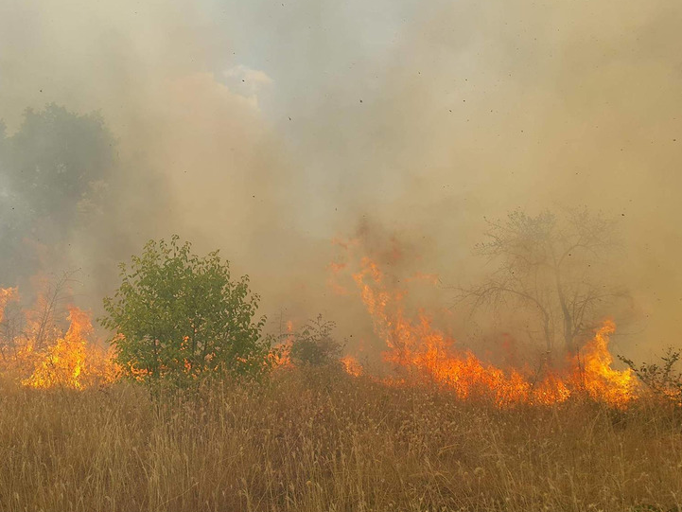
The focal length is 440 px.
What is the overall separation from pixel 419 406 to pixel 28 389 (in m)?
7.64

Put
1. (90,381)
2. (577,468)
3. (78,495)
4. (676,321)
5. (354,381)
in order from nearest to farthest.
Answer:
(78,495), (577,468), (90,381), (354,381), (676,321)

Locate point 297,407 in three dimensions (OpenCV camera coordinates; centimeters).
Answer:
(-69, 243, 714)

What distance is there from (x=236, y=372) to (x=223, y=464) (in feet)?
8.49

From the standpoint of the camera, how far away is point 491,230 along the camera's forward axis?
62.6ft

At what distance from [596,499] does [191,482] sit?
3.85m

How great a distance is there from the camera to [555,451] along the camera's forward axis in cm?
581

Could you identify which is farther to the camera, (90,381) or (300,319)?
(300,319)

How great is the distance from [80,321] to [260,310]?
26.5ft

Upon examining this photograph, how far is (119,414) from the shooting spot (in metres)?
6.44

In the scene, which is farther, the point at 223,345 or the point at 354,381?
the point at 354,381

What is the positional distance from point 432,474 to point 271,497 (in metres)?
1.66

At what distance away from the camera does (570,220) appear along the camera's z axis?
58.3 feet

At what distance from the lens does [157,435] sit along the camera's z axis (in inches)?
180

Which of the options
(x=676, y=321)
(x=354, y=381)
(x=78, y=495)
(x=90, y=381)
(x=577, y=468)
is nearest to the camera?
(x=78, y=495)

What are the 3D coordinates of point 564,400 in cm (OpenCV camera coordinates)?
(454, 294, 893)

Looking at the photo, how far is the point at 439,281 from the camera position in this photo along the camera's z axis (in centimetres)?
1921

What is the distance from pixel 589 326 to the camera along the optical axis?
1585 cm

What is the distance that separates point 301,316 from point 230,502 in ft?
55.3

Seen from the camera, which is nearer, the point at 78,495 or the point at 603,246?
the point at 78,495

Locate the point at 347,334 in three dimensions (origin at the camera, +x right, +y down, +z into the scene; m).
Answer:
(0.32, 3.64, 20.52)

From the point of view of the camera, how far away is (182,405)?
6.52m

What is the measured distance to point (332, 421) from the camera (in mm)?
6867
